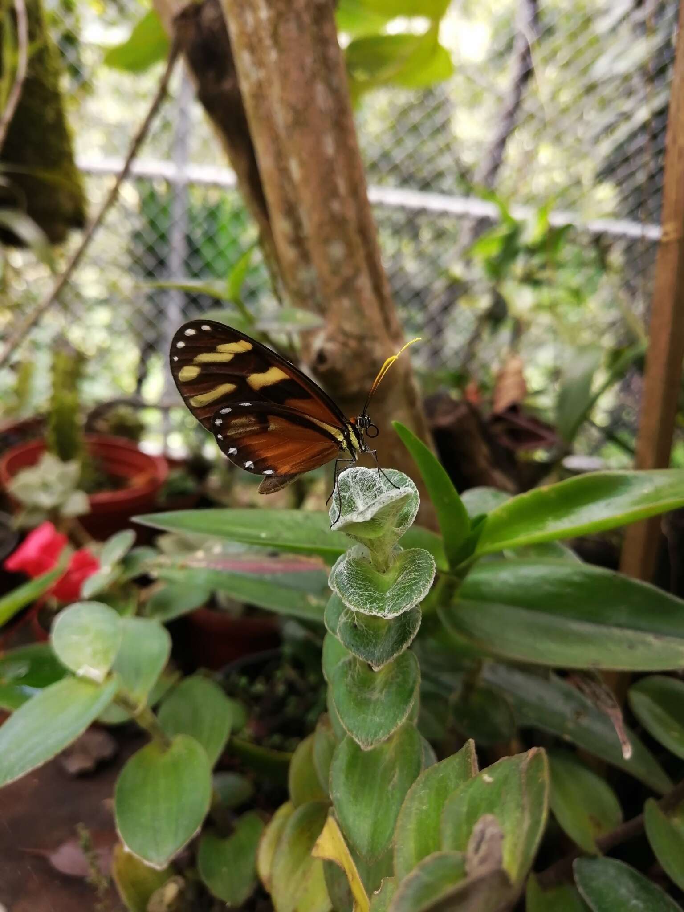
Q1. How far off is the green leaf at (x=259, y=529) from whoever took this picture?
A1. 0.152m

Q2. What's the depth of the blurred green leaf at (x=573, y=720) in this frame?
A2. 0.163m

